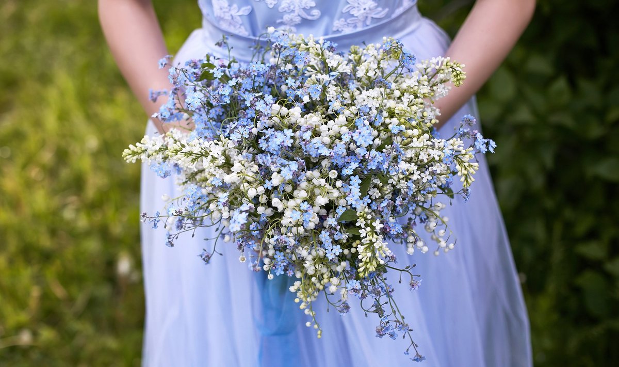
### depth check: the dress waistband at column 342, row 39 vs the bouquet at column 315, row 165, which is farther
The dress waistband.

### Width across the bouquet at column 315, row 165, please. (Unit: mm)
About 308 mm.

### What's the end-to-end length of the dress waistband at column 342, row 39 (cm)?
About 25.6 cm.

